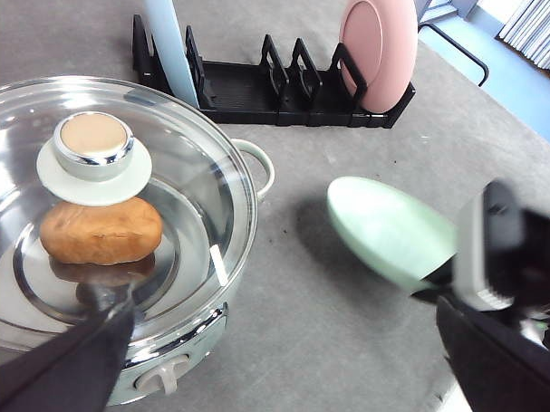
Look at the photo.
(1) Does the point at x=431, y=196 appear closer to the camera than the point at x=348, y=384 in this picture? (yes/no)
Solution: no
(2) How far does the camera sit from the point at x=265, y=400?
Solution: 38.6 cm
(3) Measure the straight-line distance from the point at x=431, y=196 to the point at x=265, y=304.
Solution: 33.2 cm
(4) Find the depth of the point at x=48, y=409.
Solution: 7.7 cm
